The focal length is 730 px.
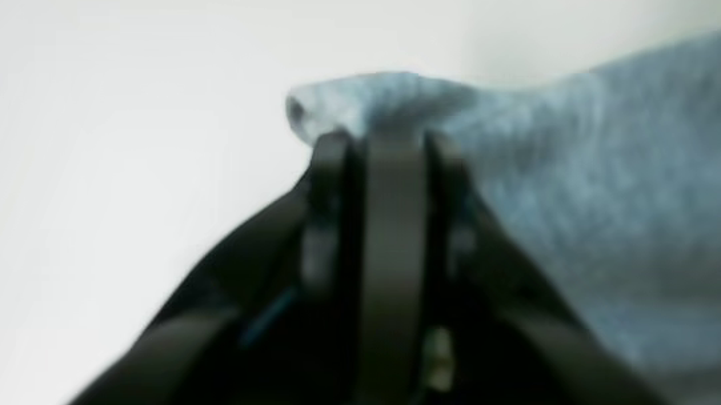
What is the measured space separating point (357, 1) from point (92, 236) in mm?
99

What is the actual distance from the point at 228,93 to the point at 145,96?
0.023 metres

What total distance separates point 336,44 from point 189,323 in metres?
0.141

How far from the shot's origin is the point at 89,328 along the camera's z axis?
19.7 cm

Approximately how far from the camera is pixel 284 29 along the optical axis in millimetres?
210

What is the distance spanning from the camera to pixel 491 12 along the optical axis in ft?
0.698

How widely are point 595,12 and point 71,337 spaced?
0.174 metres

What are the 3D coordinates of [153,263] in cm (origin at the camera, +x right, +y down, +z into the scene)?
(-5.6, 1.7, 19.9)

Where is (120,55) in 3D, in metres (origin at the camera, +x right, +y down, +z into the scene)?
(-0.067, -0.041, 0.207)

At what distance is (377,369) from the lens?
95 mm

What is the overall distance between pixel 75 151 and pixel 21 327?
0.162 feet

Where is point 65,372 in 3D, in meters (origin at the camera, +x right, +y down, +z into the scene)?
(-0.078, 0.045, 0.195)

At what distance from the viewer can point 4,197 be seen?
0.201m

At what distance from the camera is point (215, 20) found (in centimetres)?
21.0

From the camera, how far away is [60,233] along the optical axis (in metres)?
0.200

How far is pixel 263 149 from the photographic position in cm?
20.5

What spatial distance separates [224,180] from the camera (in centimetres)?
20.3
